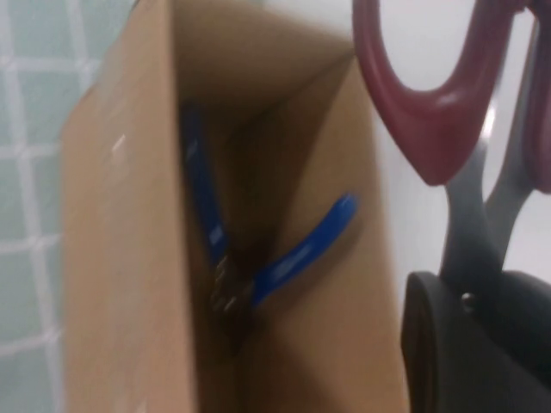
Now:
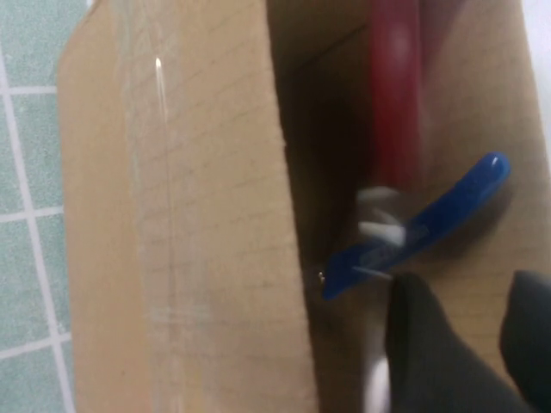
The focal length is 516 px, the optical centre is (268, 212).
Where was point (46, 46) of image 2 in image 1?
[55, 117]
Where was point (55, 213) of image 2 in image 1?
[56, 241]
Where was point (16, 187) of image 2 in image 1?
[30, 219]
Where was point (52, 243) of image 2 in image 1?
[54, 261]
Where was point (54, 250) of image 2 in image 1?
[56, 266]
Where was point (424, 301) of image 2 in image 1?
on the gripper
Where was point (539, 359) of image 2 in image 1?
on the gripper
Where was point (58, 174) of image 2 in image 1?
[60, 210]
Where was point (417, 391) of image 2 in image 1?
on the gripper
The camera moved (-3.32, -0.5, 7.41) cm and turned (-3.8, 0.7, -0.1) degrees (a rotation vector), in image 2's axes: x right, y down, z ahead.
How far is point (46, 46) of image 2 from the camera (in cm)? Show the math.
In image 1: (55, 117)
Lens distortion: small
With the camera's turn undone = (55, 117) rotated by (3.8, -0.7, 0.1) degrees = (45, 80)
Parallax in y = 80 − 46 = 34 px
Pixels from centre = 80 − 212 = -132 px
Depth = (focal length × move down − pixels from centre × move ahead) ÷ parallax = (516 × (-0.5) − (-132) × 7.41) ÷ 34 = (-258 − (-978.12)) ÷ 34 = 720.12 ÷ 34 = 21.2 cm
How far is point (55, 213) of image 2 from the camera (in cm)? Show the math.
In image 1: (56, 241)
Lens distortion: small
With the camera's turn undone = (56, 241) rotated by (3.8, -0.7, 0.1) degrees = (49, 206)
Parallax in y = 206 − 213 = -7 px, too small to triangulate
Depth ≈ 21.0 cm
